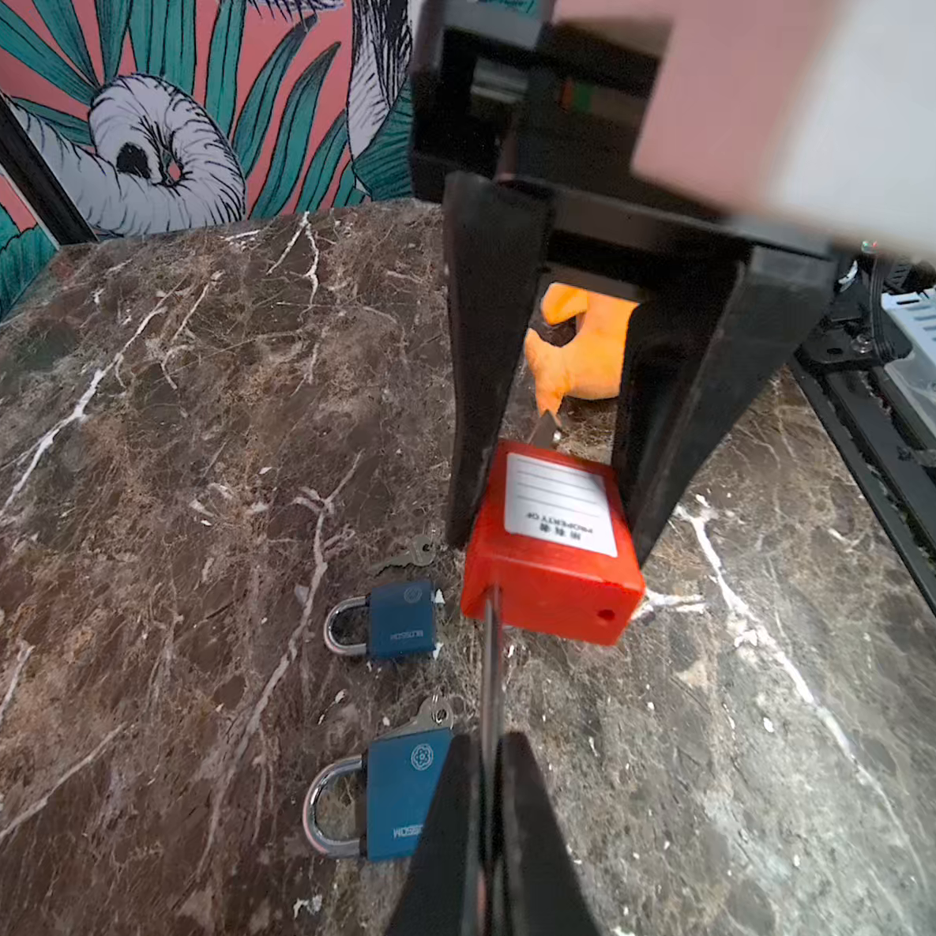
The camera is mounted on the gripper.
### Depth estimate for the loose key located at (407, 555), please.
32.3 cm

### how far is the loose key located at (407, 555) off the gripper centerline, left or right?
4.6 cm left

